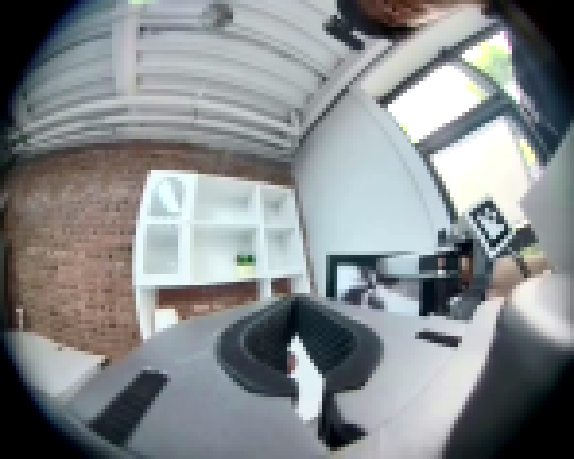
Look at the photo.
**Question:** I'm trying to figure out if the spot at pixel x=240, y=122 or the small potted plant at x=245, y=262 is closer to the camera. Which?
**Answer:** small potted plant at x=245, y=262

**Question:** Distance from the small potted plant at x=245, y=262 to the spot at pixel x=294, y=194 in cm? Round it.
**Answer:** 97

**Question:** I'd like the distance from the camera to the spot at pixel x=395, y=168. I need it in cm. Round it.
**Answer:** 70

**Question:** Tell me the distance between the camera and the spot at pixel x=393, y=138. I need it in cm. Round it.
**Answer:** 67

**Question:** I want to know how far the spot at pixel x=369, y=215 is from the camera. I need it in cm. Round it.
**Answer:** 87

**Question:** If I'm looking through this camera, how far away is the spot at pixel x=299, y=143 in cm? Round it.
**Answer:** 155

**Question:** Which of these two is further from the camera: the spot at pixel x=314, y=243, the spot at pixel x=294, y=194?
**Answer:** spot at pixel x=294, y=194

